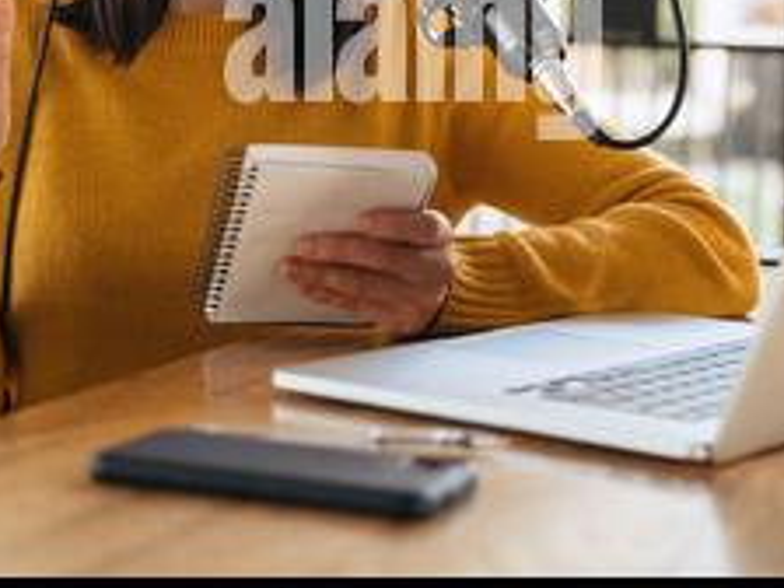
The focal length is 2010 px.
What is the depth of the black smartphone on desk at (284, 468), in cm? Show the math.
Opposite edges: (102, 449), (470, 495)
Physical size ≈ 15.8 cm
Apparent size = √((470 - 102)² + (495 - 449)²) = 371 px
Depth = focal length × physical size / apparent size = 2010 × 15.8 / 371 = 85.6 cm
